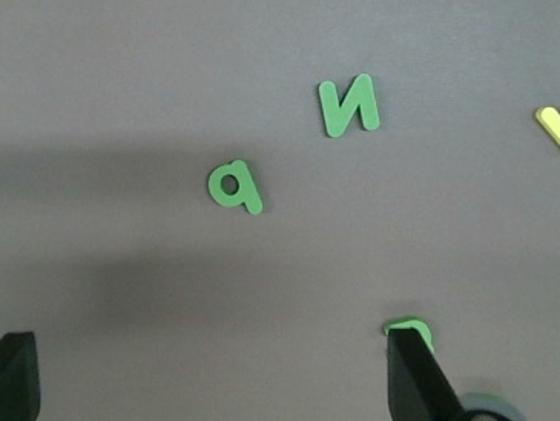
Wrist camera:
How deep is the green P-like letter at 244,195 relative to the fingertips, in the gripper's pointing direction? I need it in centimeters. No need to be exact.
17 cm
